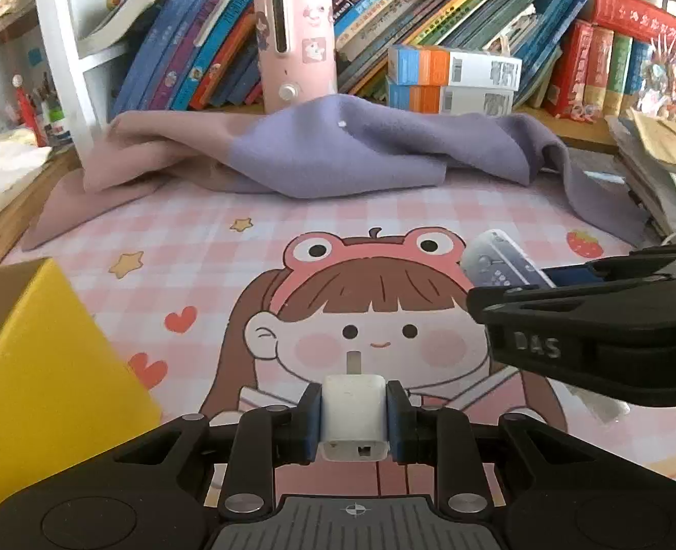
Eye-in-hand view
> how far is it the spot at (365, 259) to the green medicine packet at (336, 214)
not found
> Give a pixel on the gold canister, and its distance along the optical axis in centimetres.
not in this picture
> distance from camera to the spot at (605, 62)?
38.4 centimetres
> Report the depth value at the pink canister.
33.0 centimetres
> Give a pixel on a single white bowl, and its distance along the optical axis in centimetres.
not in this picture
> Is it the case that the white charger plug lies farther from the camera than the spot at (299, 214)?
no
